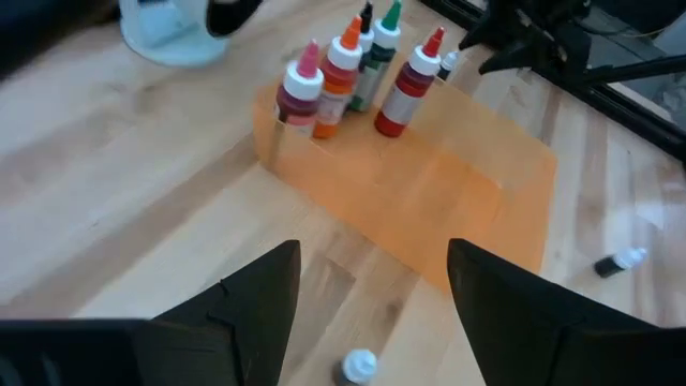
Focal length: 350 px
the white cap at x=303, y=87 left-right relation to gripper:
left
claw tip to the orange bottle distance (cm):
21.7
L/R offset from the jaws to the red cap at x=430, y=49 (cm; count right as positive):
6.6
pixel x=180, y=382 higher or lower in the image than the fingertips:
lower
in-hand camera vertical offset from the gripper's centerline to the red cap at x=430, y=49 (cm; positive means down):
-7.3
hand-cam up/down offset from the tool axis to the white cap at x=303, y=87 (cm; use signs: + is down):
-4.4
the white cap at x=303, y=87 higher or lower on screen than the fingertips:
higher
